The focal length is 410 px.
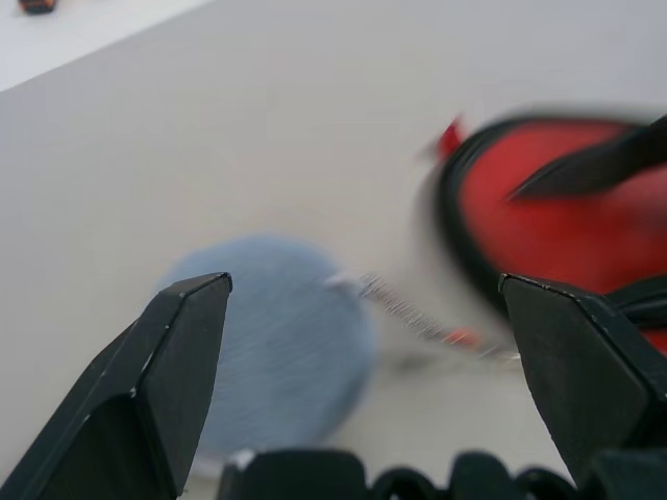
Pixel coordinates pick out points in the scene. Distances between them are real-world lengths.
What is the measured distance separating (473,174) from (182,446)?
18.8cm

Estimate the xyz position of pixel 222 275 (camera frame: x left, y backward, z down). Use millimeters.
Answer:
(28, -102, 6)

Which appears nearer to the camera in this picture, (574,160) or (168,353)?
(168,353)

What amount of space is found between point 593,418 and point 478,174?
0.161 meters

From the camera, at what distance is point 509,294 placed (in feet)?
0.340

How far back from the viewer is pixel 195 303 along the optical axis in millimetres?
79

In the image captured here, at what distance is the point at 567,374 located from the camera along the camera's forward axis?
7.6 cm

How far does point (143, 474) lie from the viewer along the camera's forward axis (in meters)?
0.063

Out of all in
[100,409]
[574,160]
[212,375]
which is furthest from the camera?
[574,160]

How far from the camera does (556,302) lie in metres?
0.081

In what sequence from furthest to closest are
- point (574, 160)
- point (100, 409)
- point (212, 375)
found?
1. point (574, 160)
2. point (212, 375)
3. point (100, 409)

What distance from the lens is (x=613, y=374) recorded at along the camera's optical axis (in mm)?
64

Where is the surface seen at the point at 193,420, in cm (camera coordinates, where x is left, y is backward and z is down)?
(2.6, -7.5, 3.1)

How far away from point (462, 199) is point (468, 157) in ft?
0.108

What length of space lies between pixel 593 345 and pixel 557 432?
2.3cm

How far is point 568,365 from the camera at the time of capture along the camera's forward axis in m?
0.075

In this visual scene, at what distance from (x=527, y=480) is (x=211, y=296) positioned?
0.219 ft

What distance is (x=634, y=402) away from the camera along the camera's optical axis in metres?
0.061

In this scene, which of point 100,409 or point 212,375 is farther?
point 212,375

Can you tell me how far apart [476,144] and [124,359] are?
213 millimetres

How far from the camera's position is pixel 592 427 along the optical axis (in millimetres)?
69

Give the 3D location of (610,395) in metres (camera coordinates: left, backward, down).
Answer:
(-0.044, -0.065, 0.023)
